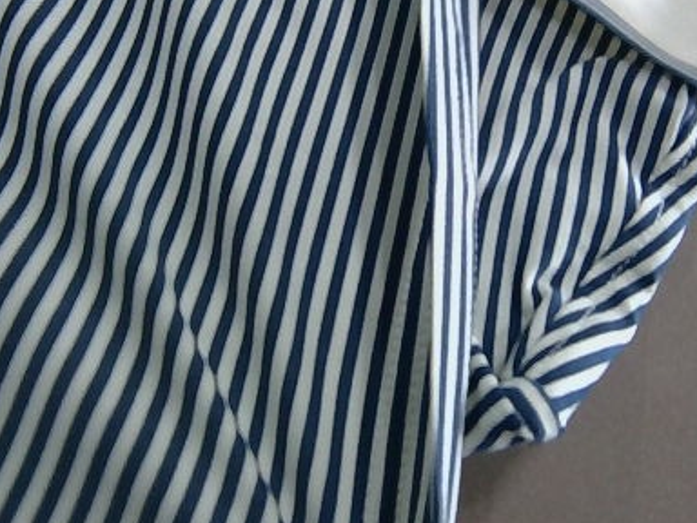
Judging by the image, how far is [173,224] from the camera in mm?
197

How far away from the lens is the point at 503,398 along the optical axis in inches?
7.42

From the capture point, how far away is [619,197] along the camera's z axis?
0.714 feet

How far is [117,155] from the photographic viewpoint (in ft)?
0.66

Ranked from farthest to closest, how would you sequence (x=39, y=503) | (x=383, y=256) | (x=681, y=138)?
(x=681, y=138) → (x=383, y=256) → (x=39, y=503)

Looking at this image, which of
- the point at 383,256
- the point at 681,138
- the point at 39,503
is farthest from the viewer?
the point at 681,138

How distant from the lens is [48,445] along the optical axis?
176 millimetres

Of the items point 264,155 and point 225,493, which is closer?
point 225,493

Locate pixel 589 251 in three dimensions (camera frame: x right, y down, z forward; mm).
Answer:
(60, -3, 211)

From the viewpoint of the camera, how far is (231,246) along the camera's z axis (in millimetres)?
195

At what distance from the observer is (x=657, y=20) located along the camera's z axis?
0.776ft

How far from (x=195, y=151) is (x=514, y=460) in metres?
0.10

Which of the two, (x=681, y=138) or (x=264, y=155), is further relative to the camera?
(x=681, y=138)

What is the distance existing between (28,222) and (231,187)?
0.155ft

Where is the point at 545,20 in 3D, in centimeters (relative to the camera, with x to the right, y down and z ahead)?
(5.8, -7.0, 24.2)

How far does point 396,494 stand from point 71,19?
14.1 centimetres

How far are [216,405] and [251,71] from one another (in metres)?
0.08

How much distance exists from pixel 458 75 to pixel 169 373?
106mm

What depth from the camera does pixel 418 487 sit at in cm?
18.0

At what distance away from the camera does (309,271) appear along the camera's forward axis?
0.638ft

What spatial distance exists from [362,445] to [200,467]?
0.03 meters

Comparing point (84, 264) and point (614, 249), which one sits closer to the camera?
point (84, 264)

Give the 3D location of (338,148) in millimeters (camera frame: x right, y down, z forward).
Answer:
(-2, -28, 207)
